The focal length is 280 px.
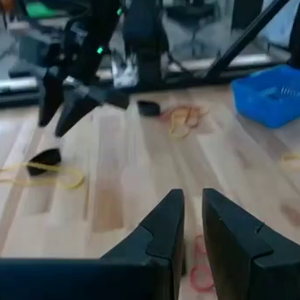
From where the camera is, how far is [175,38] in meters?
3.43

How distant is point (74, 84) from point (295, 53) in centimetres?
52.4

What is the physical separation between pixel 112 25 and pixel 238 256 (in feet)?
1.25

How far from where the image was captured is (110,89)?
1.170 ft

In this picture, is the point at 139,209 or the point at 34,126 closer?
the point at 139,209

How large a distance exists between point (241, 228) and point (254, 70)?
0.67m

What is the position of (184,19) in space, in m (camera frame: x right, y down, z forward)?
(0.390, -1.445, 3.112)

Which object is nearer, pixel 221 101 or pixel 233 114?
pixel 233 114

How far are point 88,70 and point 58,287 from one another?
1.237 feet

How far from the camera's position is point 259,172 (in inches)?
15.20

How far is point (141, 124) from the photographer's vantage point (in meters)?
0.52

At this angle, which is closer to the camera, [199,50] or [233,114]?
[233,114]

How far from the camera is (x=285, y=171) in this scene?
38.5 cm

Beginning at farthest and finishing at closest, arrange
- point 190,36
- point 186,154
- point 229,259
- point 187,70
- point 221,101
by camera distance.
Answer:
point 190,36 → point 187,70 → point 221,101 → point 186,154 → point 229,259

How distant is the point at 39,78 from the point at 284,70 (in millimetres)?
460

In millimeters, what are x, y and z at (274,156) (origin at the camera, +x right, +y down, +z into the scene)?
(188, 10, 413)

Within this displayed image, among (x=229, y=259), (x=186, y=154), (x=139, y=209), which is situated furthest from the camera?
(x=186, y=154)

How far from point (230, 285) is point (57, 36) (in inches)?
14.13

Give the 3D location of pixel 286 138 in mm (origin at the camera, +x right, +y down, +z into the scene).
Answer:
(226, -19, 450)

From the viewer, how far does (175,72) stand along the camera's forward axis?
2.199 feet

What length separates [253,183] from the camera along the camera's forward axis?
36.9cm

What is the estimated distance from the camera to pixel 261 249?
6.0 centimetres

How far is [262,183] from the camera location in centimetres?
36.7
